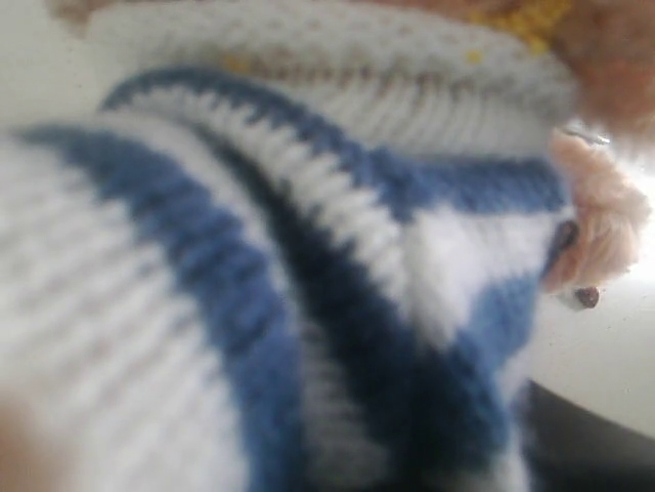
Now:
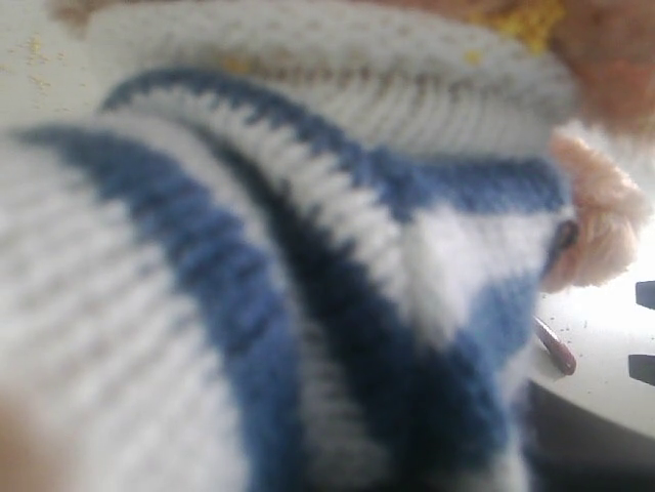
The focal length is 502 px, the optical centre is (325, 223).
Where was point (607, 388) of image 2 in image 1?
[626, 324]
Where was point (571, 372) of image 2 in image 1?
[592, 305]
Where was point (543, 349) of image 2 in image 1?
hidden
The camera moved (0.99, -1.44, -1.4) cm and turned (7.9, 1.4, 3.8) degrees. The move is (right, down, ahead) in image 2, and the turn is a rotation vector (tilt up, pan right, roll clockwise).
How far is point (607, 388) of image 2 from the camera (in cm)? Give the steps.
Match in image 1: (626, 324)
Lens distortion: small
Without the rotation = (626, 324) rotated by (-7.9, -1.4, -3.8) degrees = (628, 376)
Shift in x = 628 - 607 = 21 px
Pixels from centre = 628 - 325 = 303 px
Depth = (focal length · move right - pixels from centre · move ahead) / shift = (502 · 0.99 - 303 · (-1.4)) / 21 = (496.98 - (-424.2)) / 21 = 921.18 / 21 = 43.9 cm
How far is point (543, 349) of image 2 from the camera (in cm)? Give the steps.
Match in image 1: hidden, so can't triangulate
Estimated depth ≈ 41.7 cm
